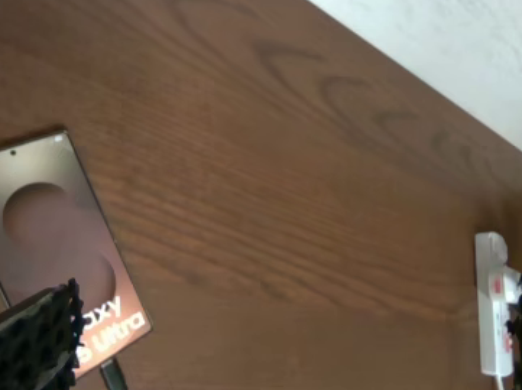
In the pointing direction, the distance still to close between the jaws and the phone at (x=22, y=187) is two hundred one millimetres.
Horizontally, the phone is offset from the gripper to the left.
